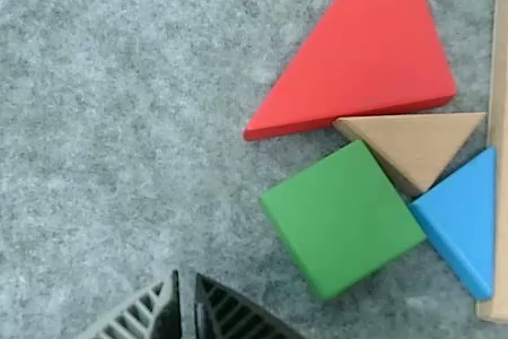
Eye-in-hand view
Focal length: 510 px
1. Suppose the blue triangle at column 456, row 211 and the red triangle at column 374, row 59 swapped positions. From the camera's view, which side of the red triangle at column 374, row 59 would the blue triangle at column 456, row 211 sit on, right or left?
left
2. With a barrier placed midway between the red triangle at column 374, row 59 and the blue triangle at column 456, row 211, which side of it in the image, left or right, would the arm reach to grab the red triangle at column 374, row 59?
left
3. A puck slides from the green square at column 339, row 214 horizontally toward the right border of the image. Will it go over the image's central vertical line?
no
